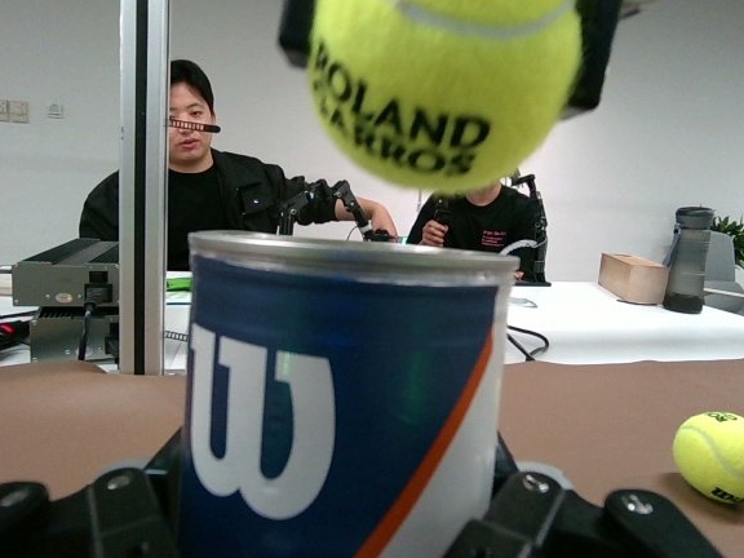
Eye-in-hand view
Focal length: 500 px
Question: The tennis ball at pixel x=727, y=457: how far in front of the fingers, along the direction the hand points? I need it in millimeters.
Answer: 198 millimeters along the approach axis.

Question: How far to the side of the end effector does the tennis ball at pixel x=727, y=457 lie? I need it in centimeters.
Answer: From here, 27.3 centimeters to the right.

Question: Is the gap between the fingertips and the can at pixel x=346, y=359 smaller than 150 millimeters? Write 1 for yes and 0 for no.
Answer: 1

